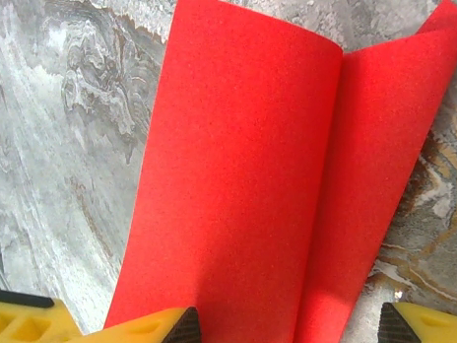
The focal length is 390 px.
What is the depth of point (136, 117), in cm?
17.9
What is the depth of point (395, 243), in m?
0.093
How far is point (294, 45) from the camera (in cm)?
8.0
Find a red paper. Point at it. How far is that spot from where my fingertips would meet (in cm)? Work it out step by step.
Where the fingertips would meet: at (290, 323), depth ≈ 9.3 cm
Red paper: at (227, 226), depth ≈ 8.8 cm
Forward = object depth − fingertip depth = 8.8 − 9.3 = -0.5 cm
Right of the fingertips ≈ -1.5 cm
Down from the fingertips ≈ -2.4 cm
Total distance = √(forward² + right² + down²) = √((-0.5)² + (-1.5)² + (-2.4)²) = 2.9 cm
